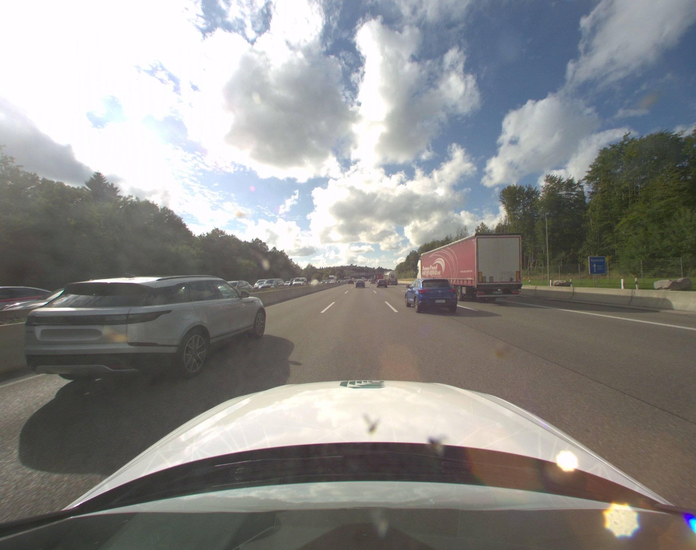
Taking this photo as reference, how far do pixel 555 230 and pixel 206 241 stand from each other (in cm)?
8128

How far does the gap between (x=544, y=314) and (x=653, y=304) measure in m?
5.79

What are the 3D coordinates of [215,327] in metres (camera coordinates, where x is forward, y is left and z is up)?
(5.18, 2.46, -0.97)

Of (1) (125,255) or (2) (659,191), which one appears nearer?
(2) (659,191)

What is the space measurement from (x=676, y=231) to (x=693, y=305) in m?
35.5

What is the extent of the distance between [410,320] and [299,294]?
61.2 feet

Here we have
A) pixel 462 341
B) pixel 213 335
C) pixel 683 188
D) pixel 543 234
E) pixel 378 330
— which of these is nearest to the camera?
pixel 213 335

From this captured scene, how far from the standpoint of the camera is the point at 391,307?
14.2 m

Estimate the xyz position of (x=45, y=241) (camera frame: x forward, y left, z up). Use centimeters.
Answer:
(3119, 3308, 361)

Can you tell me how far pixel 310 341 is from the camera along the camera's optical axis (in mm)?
6753

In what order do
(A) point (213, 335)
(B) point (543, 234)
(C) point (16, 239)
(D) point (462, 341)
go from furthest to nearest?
(B) point (543, 234) → (C) point (16, 239) → (D) point (462, 341) → (A) point (213, 335)

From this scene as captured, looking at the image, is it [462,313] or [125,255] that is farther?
[125,255]

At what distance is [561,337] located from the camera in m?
6.46

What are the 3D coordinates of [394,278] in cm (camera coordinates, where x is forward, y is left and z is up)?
(6630, -1161, -90)

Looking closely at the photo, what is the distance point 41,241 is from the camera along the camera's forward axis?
30700mm

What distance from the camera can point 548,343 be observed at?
232 inches

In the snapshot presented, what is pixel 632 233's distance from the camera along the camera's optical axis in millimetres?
40798

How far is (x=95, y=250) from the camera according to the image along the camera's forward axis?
36.1 metres

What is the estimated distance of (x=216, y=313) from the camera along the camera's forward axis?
17.1 feet

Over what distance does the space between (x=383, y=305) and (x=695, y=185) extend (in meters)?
55.9

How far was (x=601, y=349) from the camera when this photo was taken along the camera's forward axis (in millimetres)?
5231

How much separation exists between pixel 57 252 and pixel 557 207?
85.7 meters

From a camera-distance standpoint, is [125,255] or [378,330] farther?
[125,255]
